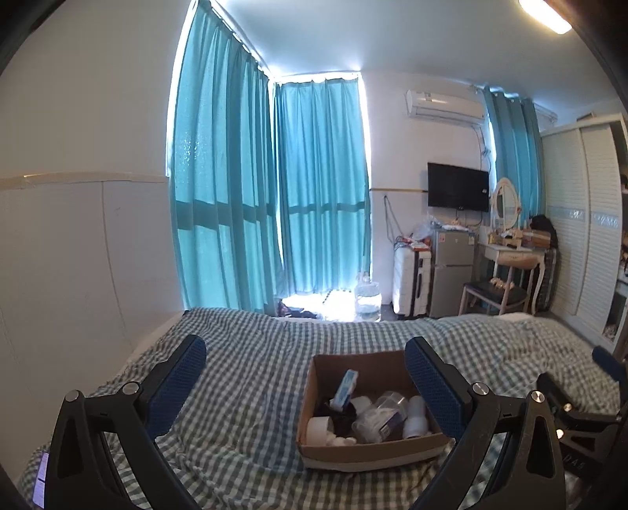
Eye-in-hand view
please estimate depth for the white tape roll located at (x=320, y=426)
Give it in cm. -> Approx. 29.9 cm
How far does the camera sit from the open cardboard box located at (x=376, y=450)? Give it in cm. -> Approx. 23.2 cm
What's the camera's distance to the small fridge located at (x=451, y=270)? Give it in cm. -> Approx. 183.4 cm
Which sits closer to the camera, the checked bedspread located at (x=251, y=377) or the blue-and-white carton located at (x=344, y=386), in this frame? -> The blue-and-white carton
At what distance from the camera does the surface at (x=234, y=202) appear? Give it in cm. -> Approx. 148.4 cm
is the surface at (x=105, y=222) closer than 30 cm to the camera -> No
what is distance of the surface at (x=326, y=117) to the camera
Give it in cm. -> Approx. 216.5 cm
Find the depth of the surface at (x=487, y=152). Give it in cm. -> Approx. 179.9 cm
